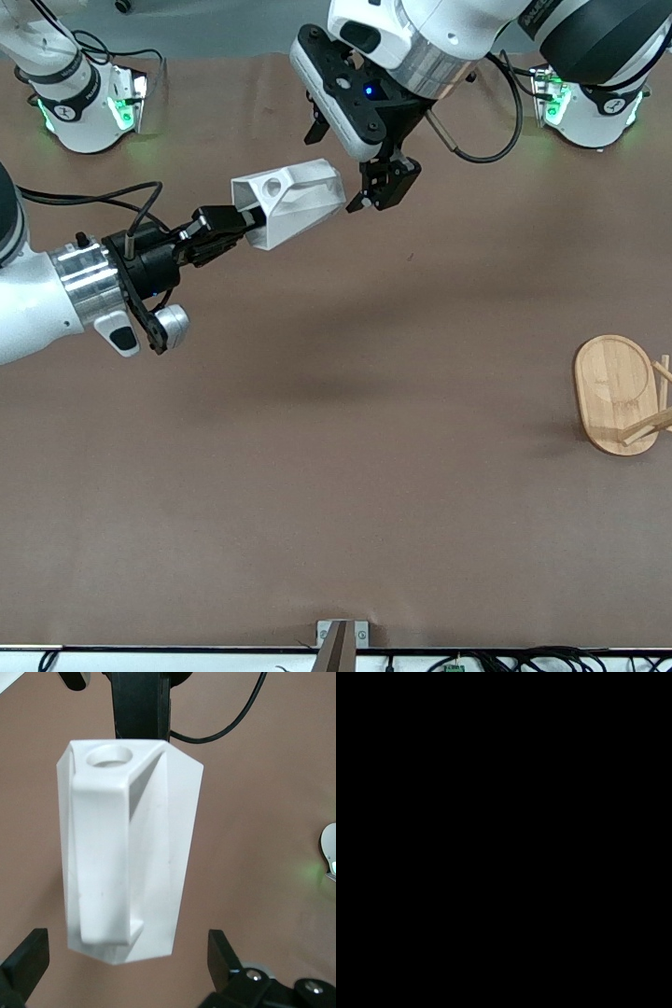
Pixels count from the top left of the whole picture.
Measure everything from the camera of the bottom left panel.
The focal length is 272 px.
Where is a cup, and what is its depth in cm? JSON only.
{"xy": [129, 847], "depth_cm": 14.9}
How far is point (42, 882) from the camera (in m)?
0.588
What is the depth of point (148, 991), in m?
0.570
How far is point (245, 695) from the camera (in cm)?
85.7
